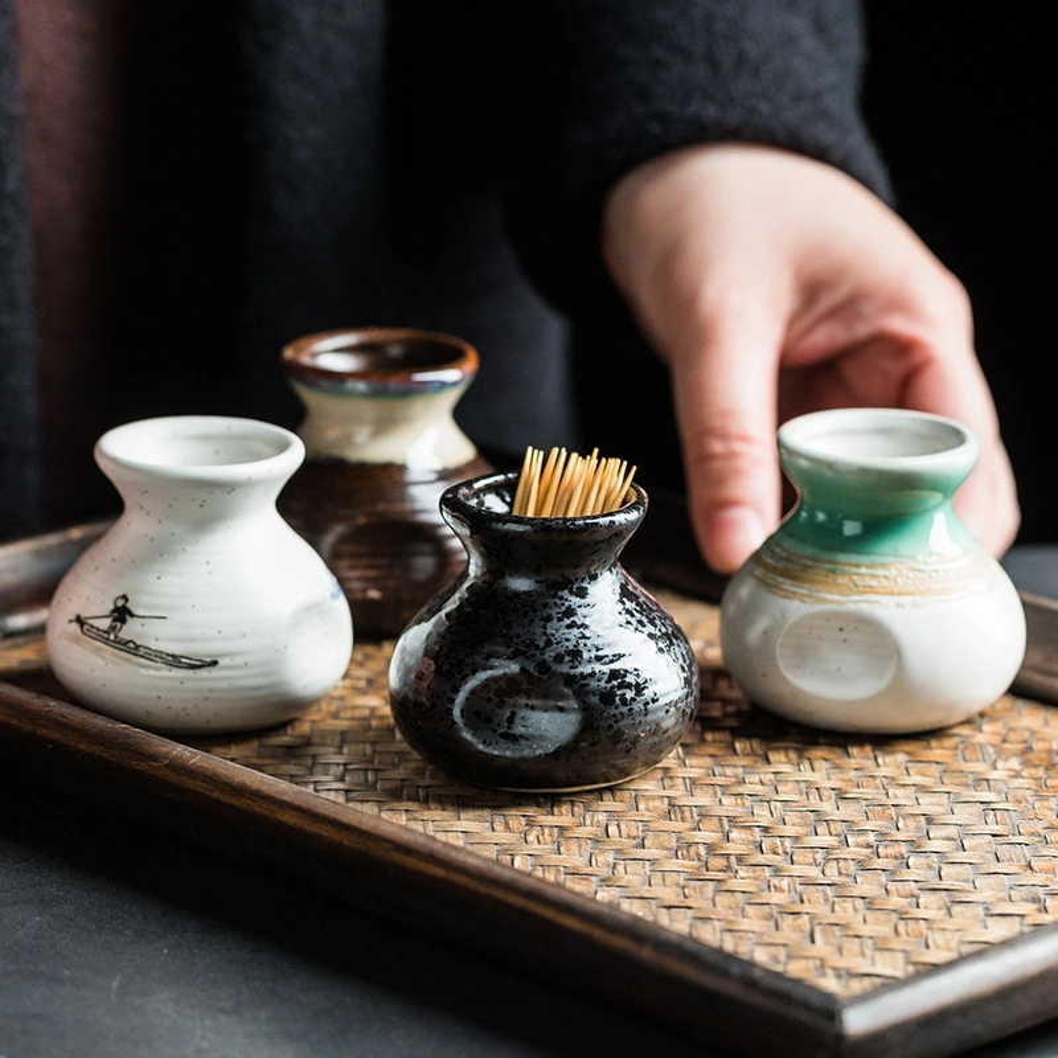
Looking through the camera, the ceramic toothpick holder at (x=872, y=583) is about 18 inches away.
Looking through the camera, the jar body at (x=200, y=599) is about 18 inches away.
Looking through the camera, the black speckled ceramic jar at (x=542, y=653) is about 17 inches away.
Looking through the camera, the bundle of toothpicks at (x=570, y=484) is about 18 inches away.
Looking through the camera, the surface at (x=763, y=894) is about 16 inches away.
Looking through the camera, the surface at (x=864, y=382) is about 24 inches away.
Comparing the surface at (x=930, y=869) and the surface at (x=356, y=516), the more distant object is the surface at (x=356, y=516).
